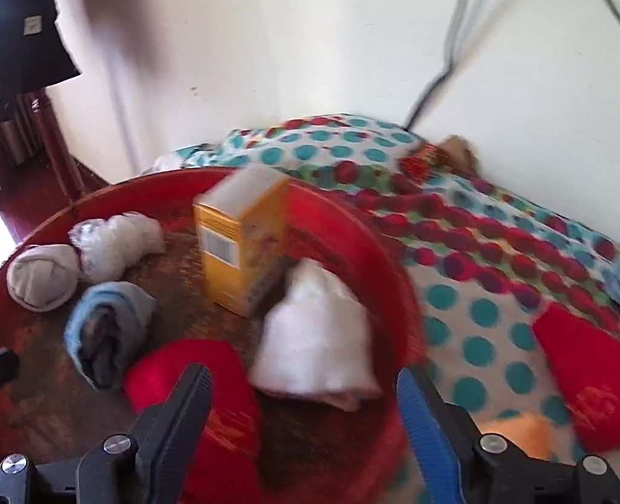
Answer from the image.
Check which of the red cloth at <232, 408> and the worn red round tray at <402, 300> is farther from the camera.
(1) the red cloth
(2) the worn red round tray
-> 2
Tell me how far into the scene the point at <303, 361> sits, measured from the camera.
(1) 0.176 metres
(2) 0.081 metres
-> 1
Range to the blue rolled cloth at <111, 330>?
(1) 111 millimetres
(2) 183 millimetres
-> 2
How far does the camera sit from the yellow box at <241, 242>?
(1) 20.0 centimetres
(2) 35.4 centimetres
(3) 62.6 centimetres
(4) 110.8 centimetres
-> 1
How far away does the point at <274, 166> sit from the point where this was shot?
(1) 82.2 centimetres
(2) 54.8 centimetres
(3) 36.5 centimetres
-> 3
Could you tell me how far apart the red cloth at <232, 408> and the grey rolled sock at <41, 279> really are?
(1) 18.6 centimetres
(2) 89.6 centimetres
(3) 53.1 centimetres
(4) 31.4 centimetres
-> 1
